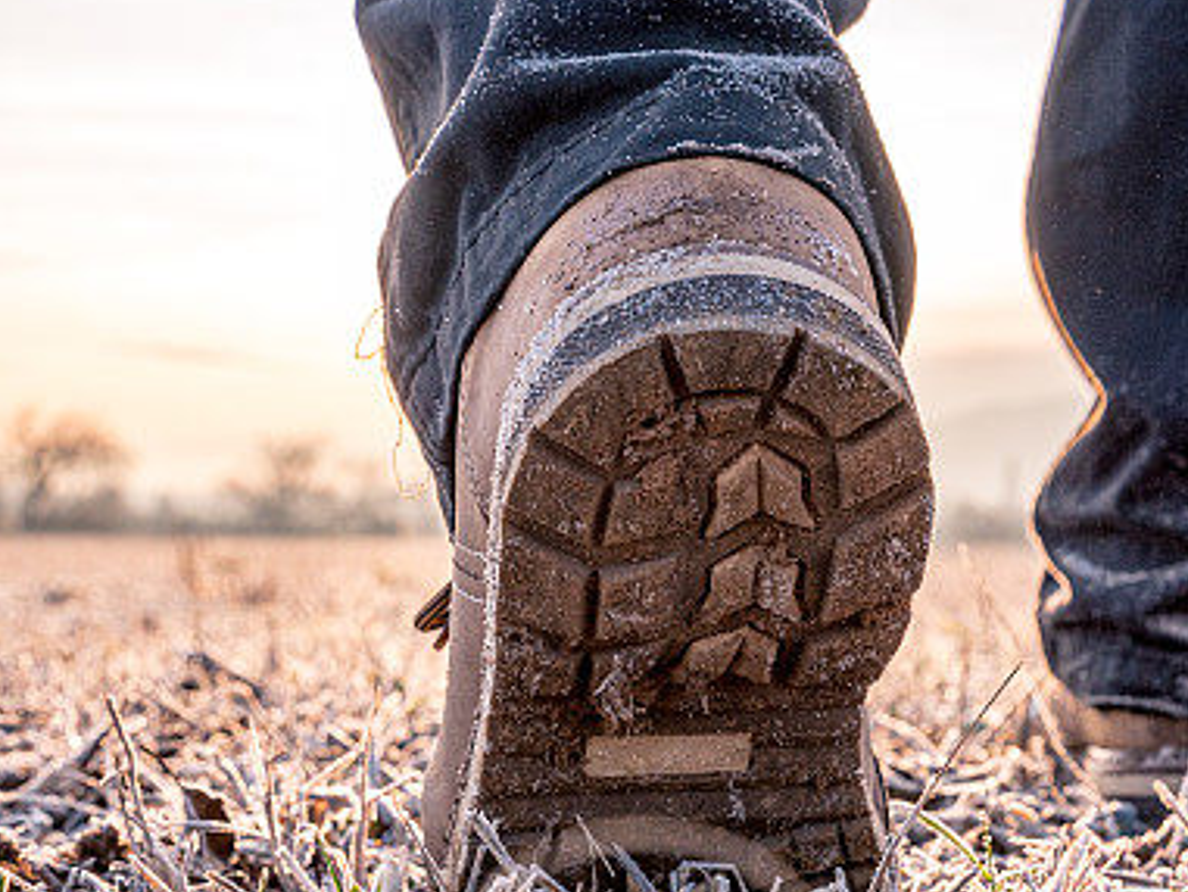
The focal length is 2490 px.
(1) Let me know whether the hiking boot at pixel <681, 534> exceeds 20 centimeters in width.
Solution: No
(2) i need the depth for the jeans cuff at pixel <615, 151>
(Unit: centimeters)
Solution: 62.5 centimeters
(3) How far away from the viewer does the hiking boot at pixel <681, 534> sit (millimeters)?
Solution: 585 millimeters
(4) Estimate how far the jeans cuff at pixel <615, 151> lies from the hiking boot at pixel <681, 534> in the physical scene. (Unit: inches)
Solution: 4.2 inches
